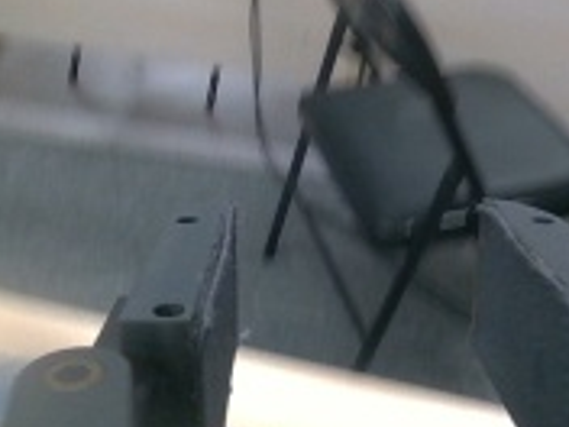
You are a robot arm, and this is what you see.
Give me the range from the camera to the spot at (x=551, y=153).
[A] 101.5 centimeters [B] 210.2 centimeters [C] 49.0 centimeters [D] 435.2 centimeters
A
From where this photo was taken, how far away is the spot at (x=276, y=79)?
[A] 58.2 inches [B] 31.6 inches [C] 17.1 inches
A
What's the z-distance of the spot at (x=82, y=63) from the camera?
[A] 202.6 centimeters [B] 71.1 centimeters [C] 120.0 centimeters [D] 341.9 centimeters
A
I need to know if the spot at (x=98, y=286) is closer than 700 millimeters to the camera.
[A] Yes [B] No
B
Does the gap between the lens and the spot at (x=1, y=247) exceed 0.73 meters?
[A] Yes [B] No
A
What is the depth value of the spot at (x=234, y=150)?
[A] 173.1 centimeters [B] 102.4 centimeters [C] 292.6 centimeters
A
